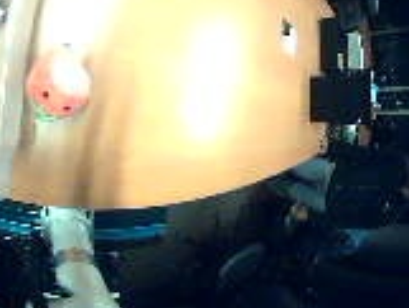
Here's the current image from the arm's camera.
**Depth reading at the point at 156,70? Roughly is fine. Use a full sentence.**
The camera sees the point at 156,70 at a depth of 17 inches.

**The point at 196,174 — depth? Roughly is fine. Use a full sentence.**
Seen from the camera, the point at 196,174 lies at a depth of 25 inches.

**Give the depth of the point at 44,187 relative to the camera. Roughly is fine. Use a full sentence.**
Relative to the camera, the point at 44,187 sits at a depth of 15 inches.

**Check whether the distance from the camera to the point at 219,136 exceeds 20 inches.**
Yes

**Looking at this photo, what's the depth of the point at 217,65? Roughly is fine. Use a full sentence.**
From the look of it, the point at 217,65 is 22 inches from the camera.

